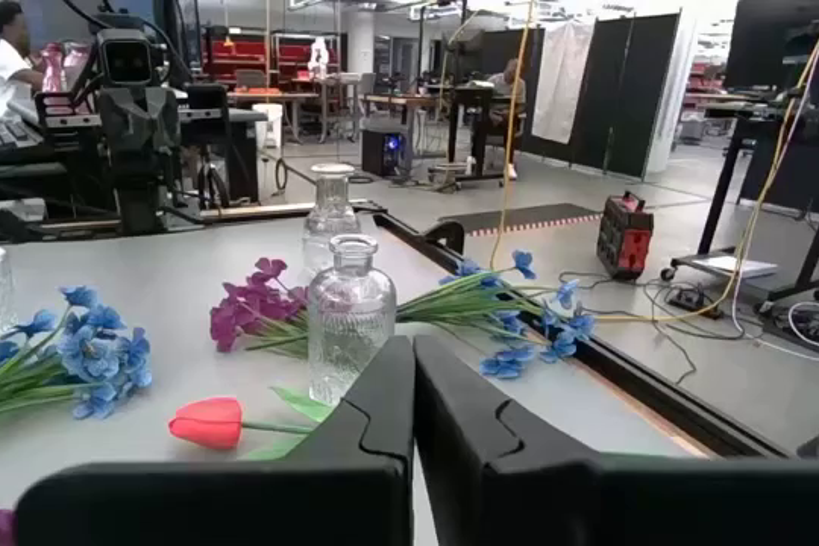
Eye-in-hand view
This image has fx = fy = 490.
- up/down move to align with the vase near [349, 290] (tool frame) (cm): 7 down
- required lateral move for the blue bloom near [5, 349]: left
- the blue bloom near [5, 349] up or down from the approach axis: down
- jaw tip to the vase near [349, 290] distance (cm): 22
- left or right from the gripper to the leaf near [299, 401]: left
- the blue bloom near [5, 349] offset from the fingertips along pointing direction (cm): 22
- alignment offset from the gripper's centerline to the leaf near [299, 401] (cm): 6 left, 15 down
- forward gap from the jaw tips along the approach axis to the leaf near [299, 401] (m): 0.20
